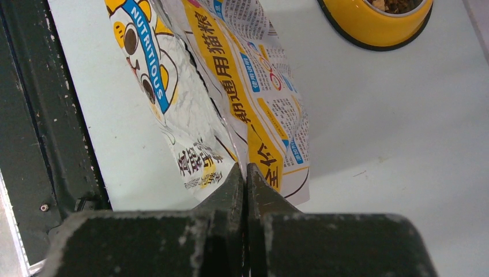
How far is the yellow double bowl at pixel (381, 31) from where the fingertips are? approximately 399 millimetres
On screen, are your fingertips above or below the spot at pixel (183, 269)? above
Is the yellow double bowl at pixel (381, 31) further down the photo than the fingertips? no
